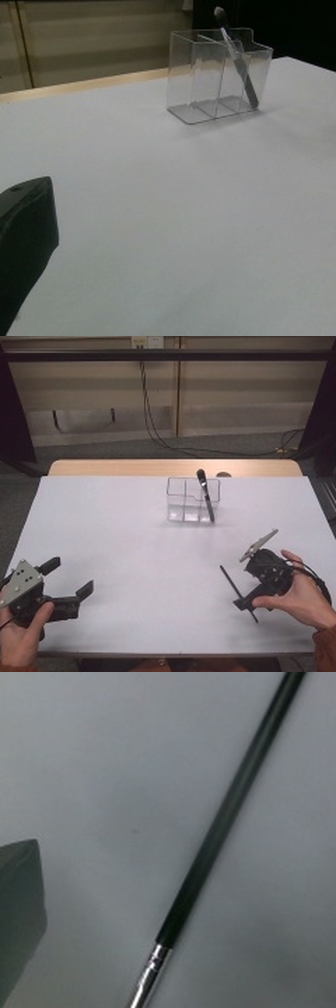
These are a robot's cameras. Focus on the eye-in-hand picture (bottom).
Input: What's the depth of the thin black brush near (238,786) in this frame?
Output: 12 centimeters, roughly.
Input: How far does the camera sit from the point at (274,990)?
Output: 12 centimeters from the camera.
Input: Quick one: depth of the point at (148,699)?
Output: Roughly 13 centimeters.
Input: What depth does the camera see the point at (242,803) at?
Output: Close to 12 centimeters.
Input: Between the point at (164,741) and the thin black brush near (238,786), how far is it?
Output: ~3 centimeters
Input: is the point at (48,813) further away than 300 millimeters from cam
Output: nope
